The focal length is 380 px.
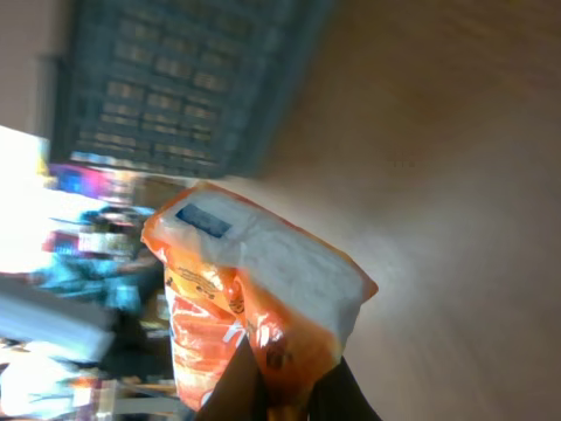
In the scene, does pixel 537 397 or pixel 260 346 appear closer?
pixel 260 346

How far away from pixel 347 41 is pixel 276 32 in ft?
0.340

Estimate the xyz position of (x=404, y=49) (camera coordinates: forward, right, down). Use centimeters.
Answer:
(31.9, 10.5, -13.6)

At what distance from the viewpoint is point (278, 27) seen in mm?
462

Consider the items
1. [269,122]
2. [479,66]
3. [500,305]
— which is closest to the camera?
[500,305]

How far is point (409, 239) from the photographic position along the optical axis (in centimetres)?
27.5

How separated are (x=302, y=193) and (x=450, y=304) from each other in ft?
0.756

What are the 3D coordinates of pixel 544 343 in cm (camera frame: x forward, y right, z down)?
(18.3, 12.9, 6.5)

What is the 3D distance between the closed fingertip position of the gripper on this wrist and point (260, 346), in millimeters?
21

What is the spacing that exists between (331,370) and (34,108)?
37.82 inches

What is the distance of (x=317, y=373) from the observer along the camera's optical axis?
7.0cm

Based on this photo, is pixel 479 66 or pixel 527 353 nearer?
pixel 527 353

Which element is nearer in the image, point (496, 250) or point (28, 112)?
point (496, 250)

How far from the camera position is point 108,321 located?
0.501 meters

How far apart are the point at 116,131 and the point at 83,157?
54 mm

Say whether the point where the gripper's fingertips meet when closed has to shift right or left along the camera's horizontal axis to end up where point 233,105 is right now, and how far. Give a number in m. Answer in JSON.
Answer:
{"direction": "left", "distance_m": 0.063}

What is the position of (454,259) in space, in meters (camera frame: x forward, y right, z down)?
(0.238, 0.110, 0.031)

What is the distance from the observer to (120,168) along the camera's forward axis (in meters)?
0.506

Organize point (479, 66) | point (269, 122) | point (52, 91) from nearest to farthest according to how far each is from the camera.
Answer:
point (479, 66) < point (52, 91) < point (269, 122)

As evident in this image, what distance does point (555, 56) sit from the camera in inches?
8.02

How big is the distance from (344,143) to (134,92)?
0.260 m

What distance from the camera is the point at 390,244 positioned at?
11.44 inches

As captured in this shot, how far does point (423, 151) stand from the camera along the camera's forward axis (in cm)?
27.9

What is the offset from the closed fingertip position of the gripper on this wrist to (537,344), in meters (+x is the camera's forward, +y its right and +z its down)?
(0.091, 0.127, 0.032)

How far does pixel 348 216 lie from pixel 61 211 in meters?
2.717

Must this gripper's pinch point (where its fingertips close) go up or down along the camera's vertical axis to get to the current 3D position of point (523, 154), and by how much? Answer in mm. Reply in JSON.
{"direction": "up", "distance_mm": 66}

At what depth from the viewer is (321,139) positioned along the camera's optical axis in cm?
41.8
